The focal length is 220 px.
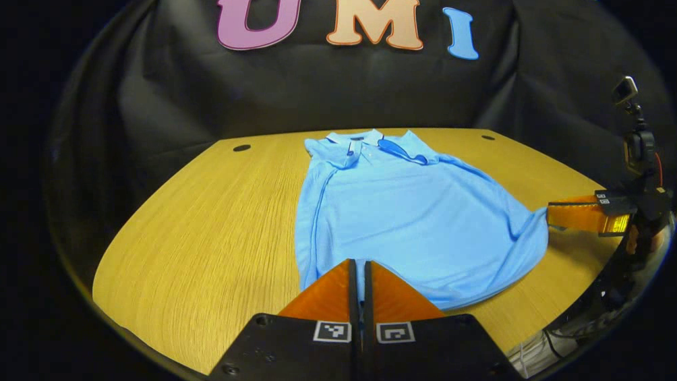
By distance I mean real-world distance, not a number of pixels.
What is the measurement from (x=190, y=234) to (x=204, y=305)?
13.0 cm

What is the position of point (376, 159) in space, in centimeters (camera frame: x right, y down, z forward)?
(7.6, -7.1, 42.4)

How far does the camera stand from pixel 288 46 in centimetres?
50.3

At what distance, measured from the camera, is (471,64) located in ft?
1.891

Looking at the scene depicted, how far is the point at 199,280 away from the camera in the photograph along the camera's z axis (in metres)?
0.175

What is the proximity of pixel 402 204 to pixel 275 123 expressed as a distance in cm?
54.4

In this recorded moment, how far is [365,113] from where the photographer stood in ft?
2.227

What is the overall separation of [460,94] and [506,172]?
49.8 cm

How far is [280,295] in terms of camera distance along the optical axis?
0.565 feet

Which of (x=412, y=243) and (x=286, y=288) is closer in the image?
(x=286, y=288)

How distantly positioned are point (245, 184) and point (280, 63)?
0.455 meters

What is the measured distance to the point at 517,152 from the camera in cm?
46.2

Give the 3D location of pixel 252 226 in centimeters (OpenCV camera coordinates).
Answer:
(-11.1, 5.4, 25.9)

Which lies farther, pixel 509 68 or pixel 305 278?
pixel 509 68

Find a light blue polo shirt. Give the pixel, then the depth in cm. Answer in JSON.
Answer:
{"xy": [396, 213], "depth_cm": 27.2}

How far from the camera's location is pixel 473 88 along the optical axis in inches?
25.20

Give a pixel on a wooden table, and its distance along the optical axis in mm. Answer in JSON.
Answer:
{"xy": [200, 227], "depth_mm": 254}

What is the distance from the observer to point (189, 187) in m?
0.361

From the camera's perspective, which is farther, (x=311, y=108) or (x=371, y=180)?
(x=311, y=108)
